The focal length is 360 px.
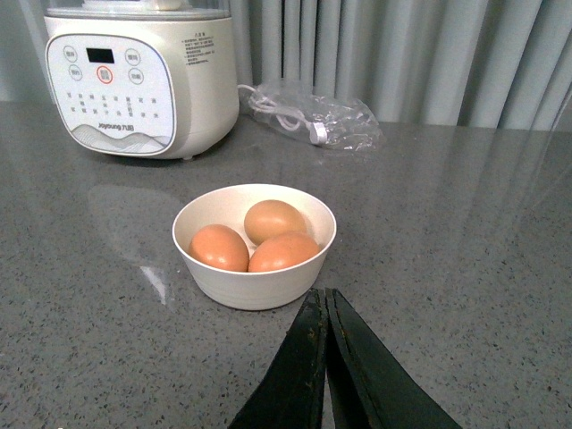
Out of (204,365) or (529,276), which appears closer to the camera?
(204,365)

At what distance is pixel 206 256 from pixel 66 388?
0.357 ft

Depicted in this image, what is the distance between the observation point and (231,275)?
0.713 feet

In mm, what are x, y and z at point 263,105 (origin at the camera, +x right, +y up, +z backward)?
(-43, 206, -642)

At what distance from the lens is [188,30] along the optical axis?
1.269 ft

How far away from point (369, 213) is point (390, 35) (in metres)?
0.386

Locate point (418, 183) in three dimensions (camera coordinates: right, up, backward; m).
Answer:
(0.165, 0.044, -0.444)

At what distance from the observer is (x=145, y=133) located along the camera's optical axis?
16.55 inches

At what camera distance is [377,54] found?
627mm

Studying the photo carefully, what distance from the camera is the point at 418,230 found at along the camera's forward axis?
0.350 metres

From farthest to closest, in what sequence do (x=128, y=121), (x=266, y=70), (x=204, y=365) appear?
(x=266, y=70) > (x=128, y=121) > (x=204, y=365)

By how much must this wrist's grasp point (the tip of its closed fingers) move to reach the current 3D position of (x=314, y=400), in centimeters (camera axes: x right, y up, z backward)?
(-0.3, -1.0, 3.8)

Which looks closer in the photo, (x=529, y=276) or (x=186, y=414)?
(x=186, y=414)

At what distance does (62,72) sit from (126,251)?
0.242 meters

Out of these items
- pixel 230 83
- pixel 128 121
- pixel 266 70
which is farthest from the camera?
pixel 266 70

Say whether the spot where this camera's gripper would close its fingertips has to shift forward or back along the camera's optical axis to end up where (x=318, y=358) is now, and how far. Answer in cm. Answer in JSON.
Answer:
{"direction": "back", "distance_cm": 2.8}

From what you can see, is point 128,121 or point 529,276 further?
point 128,121

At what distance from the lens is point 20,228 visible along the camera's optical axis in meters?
0.340

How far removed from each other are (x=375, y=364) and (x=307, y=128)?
52.3cm

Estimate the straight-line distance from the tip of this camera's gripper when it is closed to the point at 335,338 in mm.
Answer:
22

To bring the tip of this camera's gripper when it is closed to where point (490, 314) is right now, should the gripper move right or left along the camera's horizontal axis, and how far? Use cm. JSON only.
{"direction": "right", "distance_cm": 13.8}

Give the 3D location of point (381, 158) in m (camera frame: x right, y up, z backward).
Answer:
(0.136, 0.087, -0.514)

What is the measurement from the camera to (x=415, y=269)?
296mm

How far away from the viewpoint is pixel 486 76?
0.617 meters

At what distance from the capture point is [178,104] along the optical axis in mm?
404

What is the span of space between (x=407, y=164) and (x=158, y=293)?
14.84 inches

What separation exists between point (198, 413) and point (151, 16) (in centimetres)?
37.4
